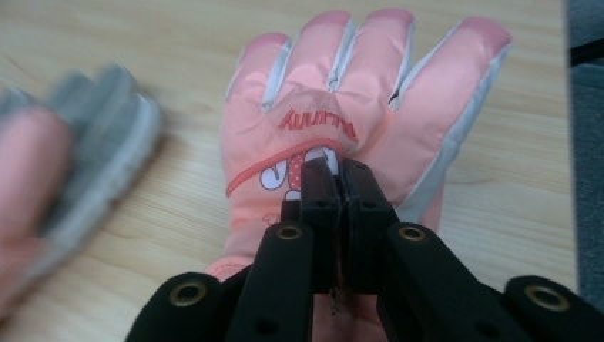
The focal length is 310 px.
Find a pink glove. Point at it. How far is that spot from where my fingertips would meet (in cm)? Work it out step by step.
Where the fingertips would meet: at (325, 188), depth: about 11.2 cm
Pink glove: at (324, 76), depth: about 13.6 cm
Ahead = object depth - fingertip depth = 13.6 - 11.2 = 2.4 cm
Right of the fingertips: about 0.1 cm
Down from the fingertips: about -4.8 cm
Straight-line distance = sqrt(ahead^2 + right^2 + down^2) = sqrt(2.4^2 + 0.1^2 + (-4.8)^2) = 5.4 cm
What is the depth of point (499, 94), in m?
0.203
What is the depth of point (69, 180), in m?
0.165
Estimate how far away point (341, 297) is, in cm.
8.6
